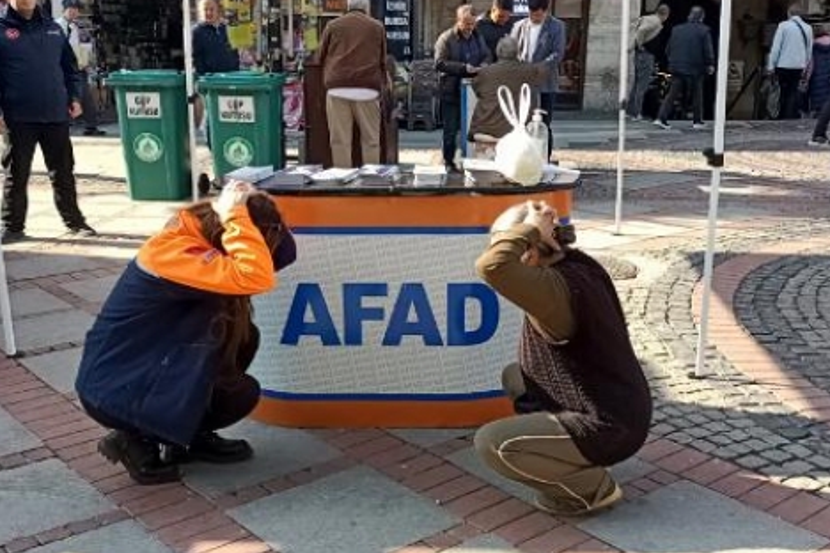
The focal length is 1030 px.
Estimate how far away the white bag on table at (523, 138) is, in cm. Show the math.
Endpoints: (523, 83), (532, 185)
Physical size ≈ 38.4 cm
Size in the image = √((532 − 523)² + (185 − 83)²) = 102 px
Distance = focal length × physical size / size in the image = 1030 × 38.4 / 102 = 387.8 cm
